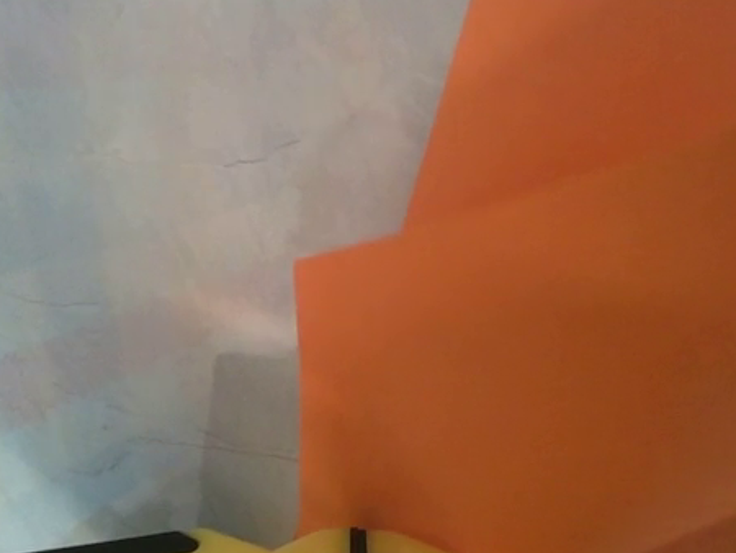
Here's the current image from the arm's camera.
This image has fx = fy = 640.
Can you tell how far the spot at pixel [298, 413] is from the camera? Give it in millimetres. Looks like 111 millimetres.
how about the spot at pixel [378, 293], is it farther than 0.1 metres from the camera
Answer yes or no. no
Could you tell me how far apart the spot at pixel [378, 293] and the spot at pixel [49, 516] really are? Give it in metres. About 0.167 metres apart.
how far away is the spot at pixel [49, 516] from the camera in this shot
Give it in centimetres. Roughly 19.5 centimetres from the viewpoint.
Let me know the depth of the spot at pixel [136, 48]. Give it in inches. About 4.3 inches.
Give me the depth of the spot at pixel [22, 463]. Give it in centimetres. 19.5 centimetres from the camera.
